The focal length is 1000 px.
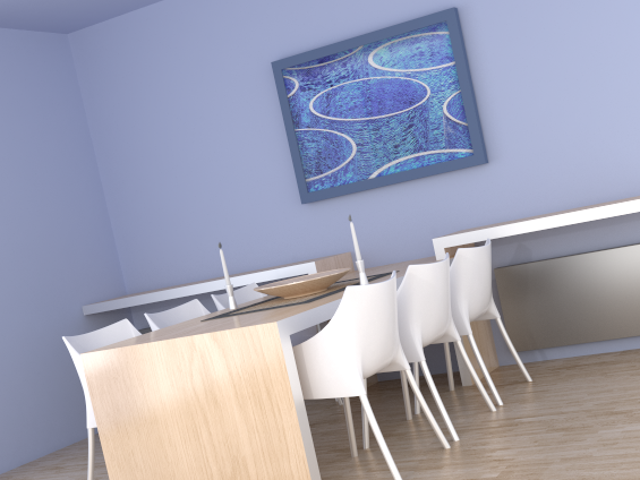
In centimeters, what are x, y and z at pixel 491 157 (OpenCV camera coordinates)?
(99, -48, 578)

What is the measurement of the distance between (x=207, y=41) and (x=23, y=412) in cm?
261

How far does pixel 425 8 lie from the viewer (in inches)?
231

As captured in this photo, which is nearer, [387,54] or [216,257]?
[387,54]

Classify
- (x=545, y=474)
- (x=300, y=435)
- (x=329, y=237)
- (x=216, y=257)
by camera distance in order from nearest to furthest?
(x=545, y=474) → (x=300, y=435) → (x=329, y=237) → (x=216, y=257)

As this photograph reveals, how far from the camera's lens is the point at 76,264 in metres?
6.84

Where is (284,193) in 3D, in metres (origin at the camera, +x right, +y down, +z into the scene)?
(-0.22, -0.30, 6.49)

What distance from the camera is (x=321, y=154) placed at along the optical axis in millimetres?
6248

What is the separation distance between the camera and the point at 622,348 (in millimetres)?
5532

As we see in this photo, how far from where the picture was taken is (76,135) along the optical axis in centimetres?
708

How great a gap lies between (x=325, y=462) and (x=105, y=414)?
3.21ft

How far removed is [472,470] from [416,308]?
859mm

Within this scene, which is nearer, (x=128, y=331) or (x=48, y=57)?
(x=128, y=331)

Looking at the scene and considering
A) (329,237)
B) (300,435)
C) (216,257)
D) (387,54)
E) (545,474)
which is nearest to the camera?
(545,474)

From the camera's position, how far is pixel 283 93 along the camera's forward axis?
6.32 meters

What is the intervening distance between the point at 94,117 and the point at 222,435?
12.2ft

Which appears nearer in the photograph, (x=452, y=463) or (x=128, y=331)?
(x=452, y=463)

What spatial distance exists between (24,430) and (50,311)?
79 centimetres

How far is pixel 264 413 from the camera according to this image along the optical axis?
3.92m

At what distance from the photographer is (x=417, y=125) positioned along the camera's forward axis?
19.4 ft

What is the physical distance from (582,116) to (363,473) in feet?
8.20

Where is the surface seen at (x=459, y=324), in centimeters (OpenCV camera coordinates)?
(69, 42, 492)

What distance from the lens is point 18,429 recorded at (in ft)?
20.3
